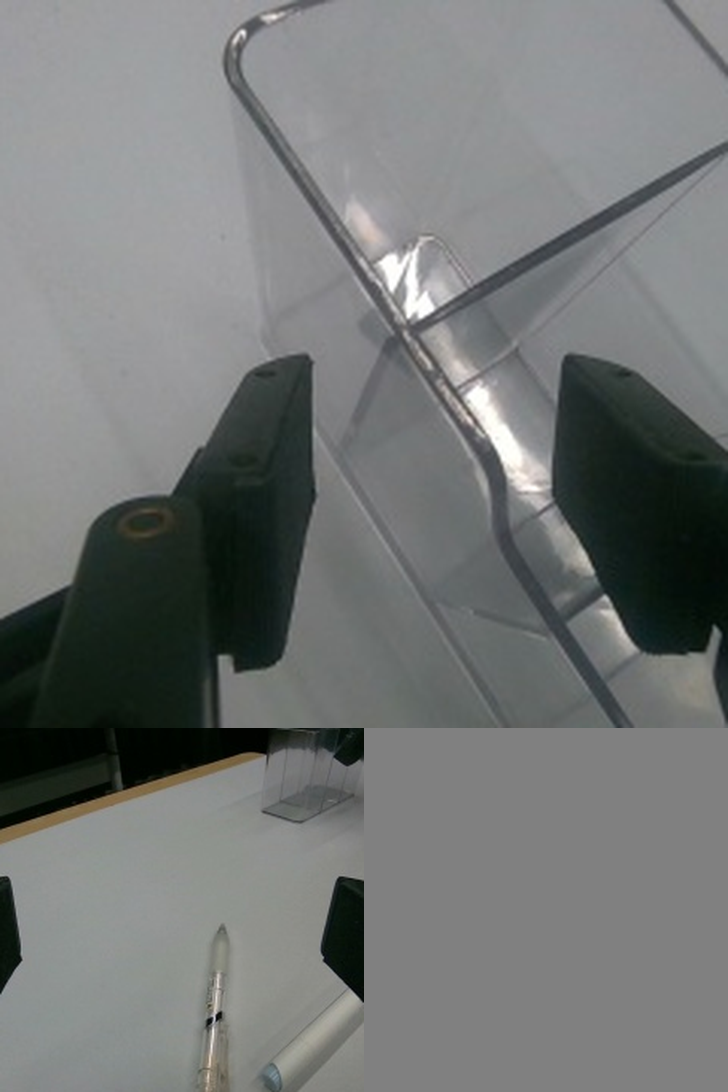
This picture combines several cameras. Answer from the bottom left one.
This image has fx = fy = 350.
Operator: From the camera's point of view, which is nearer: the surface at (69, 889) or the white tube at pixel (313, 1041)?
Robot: white tube at pixel (313, 1041)
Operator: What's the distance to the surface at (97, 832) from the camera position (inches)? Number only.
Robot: 17.3
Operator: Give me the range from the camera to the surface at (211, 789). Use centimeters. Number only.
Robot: 54.6
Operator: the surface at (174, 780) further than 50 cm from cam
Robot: yes
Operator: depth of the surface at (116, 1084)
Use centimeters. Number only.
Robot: 18.4
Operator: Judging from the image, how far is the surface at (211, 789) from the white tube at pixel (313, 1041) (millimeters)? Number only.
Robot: 436
